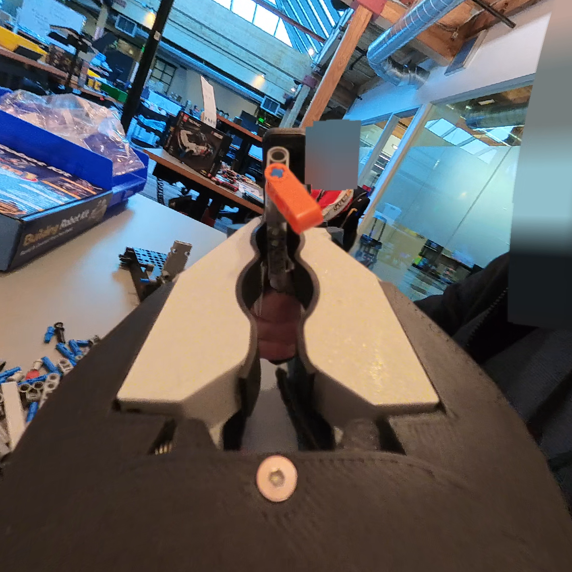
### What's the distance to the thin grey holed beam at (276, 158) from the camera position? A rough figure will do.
11 cm

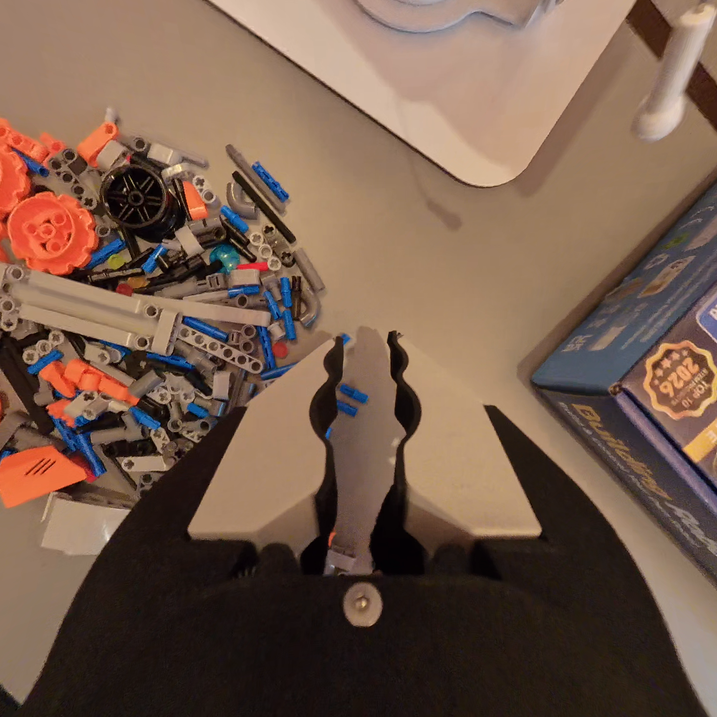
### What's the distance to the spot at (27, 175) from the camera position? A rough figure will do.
18 cm

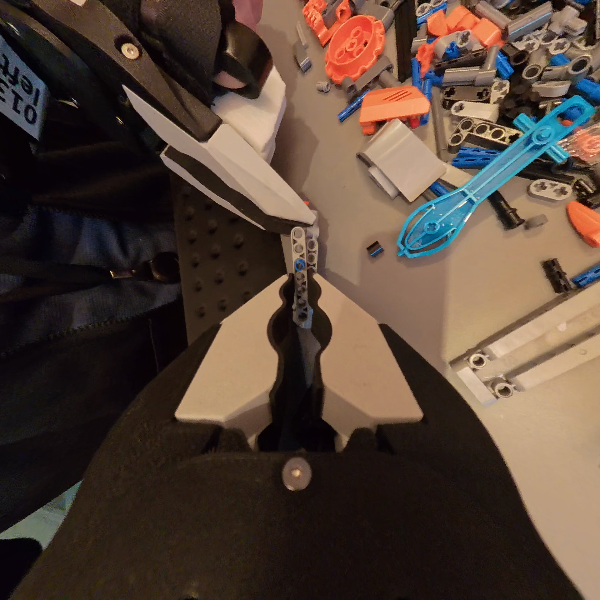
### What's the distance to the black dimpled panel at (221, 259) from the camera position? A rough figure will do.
20 cm

